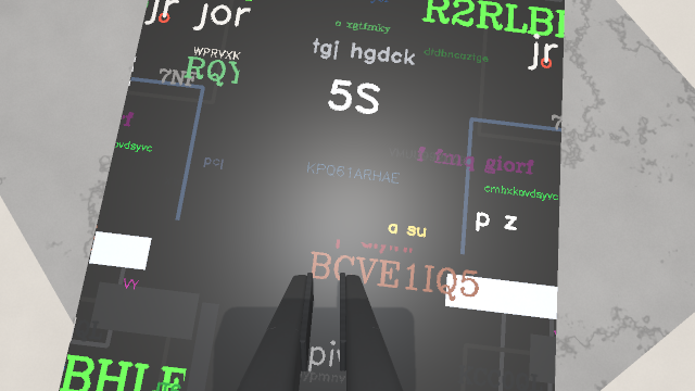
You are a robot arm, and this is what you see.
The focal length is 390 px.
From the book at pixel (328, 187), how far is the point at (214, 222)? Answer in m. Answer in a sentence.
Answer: Going straight from the book at pixel (328, 187) to the point at (214, 222) covers 0.044 meters.
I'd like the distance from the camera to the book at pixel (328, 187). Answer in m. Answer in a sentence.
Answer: Measured from the camera, the book at pixel (328, 187) is 0.148 meters away.
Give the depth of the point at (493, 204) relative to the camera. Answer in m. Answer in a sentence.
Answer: The z-distance from the camera to the point at (493, 204) is 0.148 meters.
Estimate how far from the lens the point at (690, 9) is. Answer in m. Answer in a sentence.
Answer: The range from the camera to the point at (690, 9) is 0.196 meters.
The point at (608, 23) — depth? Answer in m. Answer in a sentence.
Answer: Relative to the camera, the point at (608, 23) sits at a depth of 0.193 meters.
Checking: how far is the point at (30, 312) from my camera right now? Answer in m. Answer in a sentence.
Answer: The picture puts the point at (30, 312) at a depth of 0.166 meters.
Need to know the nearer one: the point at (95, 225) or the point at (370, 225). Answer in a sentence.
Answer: Between the point at (95, 225) and the point at (370, 225), the one that comes first in depth is the point at (370, 225).
